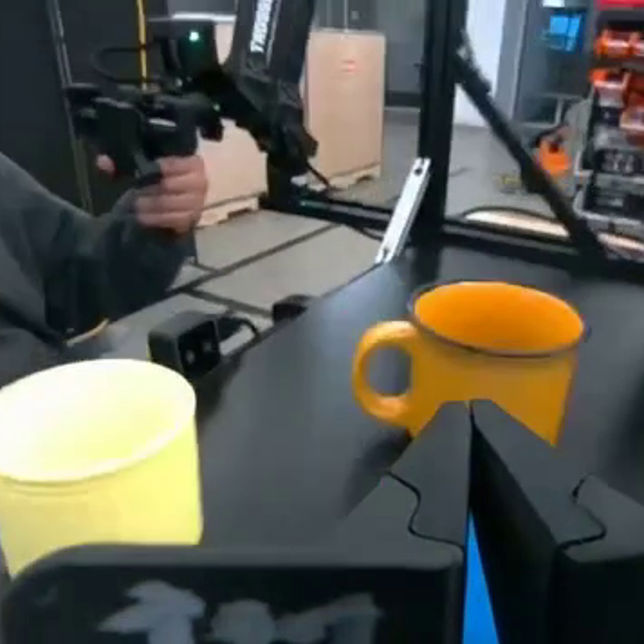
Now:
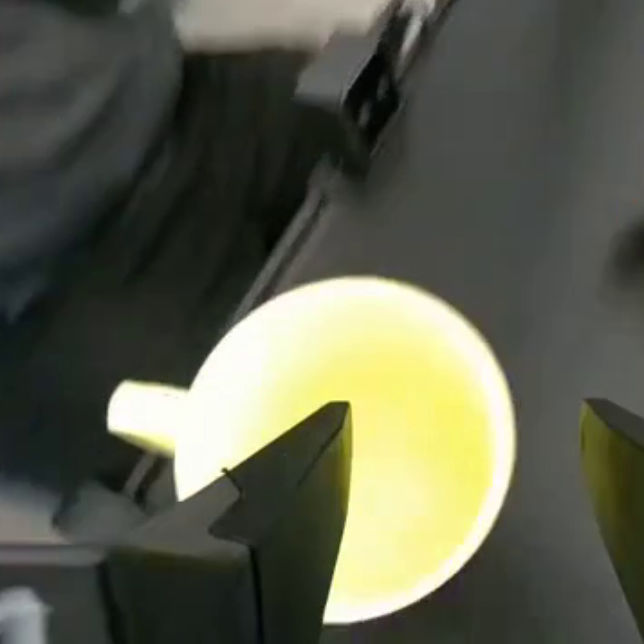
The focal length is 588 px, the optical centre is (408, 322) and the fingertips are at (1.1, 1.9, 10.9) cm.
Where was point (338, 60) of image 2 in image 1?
[179, 321]
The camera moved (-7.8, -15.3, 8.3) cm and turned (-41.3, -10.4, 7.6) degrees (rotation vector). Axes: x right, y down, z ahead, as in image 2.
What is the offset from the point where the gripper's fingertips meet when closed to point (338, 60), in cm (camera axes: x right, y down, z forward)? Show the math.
Match in image 1: (179, 321)
Lens distortion: small
Without the rotation = (179, 321) rotated by (41.3, 10.4, -7.6) degrees = (220, -142)
Shift in y = -142 - 60 = -202 px
Pixels from centre = -142 - 322 = -464 px
Depth = (focal length * move down - pixels from centre * move ahead) / shift = (588 * (-15.3) - (-464) * 8.3) / (-202) = (-8996.4 - (-3851.2)) / (-202) = -5145.2 / (-202) = 25.5 cm
Right of the camera = (x - centre x) * depth / focal length = (338 - 408) * 25.5 / 588 = -3.0 cm
Down from the camera = (y - centre y) * depth / focal length = (60 - 322) * 25.5 / 588 = -11.4 cm
From the fingertips = (right, down, depth) - fingertips = (-3.0, -11.4, 25.5) - (1.1, 1.9, 10.9) = (-4.1, -13.3, 14.6) cm
If I closed now, would that point be between the fingertips? no
